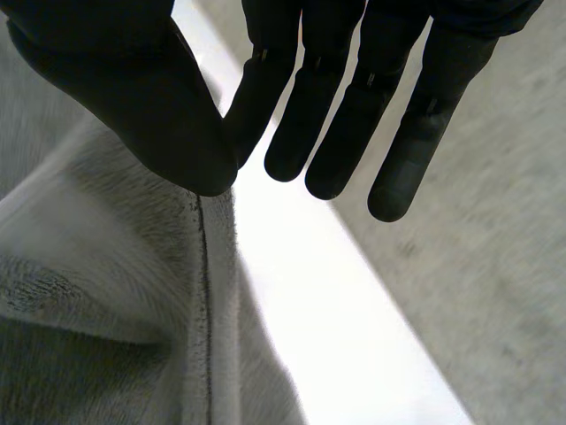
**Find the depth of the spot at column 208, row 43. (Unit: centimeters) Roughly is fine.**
roughly 71 cm

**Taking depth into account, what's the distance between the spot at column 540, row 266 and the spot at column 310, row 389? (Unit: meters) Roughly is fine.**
roughly 0.40 m

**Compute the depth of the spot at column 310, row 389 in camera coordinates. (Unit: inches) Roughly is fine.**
roughly 12 in

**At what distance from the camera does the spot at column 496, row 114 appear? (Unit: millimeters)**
roughly 511 mm

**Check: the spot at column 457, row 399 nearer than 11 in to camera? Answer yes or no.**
no

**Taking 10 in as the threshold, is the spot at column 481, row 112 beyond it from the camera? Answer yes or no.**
yes

